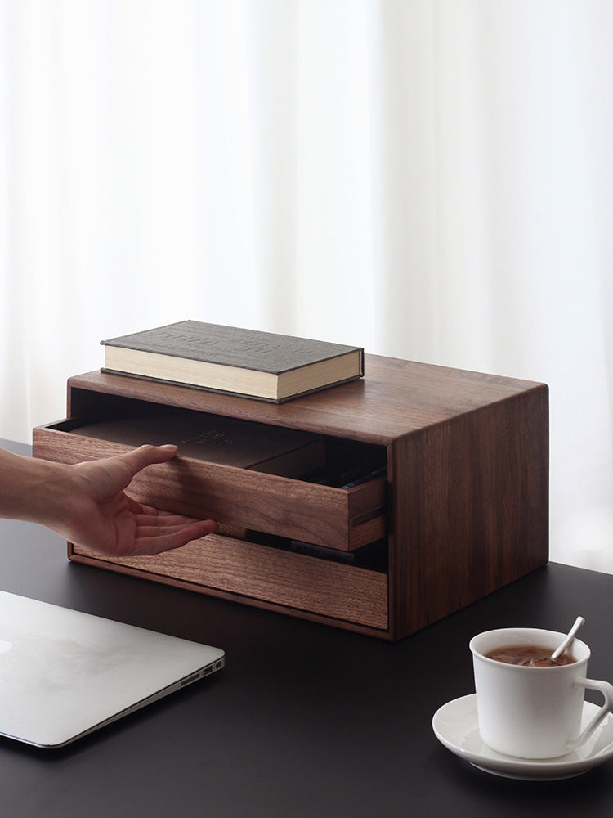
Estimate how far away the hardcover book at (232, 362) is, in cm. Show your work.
Edge pixels: (105, 340), (351, 380)
Actual size parallel to the image plane: about 22.3 cm
Size in pixels = sqrt((351 - 105)^2 + (380 - 340)^2) = 249 px
Focal length: about 2270 px
Distance from the camera = focal length * actual size / size in pixels = 2270 * 22.3 / 249 = 203.3 cm
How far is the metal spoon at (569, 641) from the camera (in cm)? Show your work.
Edge pixels: (583, 618), (553, 661)
Actual size parallel to the image plane: about 3.9 cm
Size in pixels = sqrt((583 - 553)^2 + (661 - 618)^2) = 52 px
Distance from the camera = focal length * actual size / size in pixels = 2270 * 3.9 / 52 = 170.2 cm
